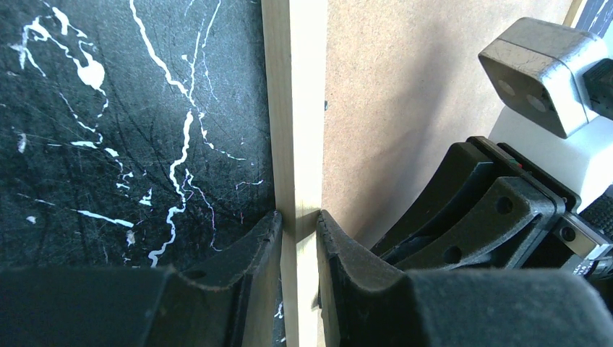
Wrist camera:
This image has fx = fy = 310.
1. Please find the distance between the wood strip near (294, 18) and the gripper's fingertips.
0.085 metres
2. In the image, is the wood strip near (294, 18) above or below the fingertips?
above
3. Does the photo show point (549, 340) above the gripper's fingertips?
no
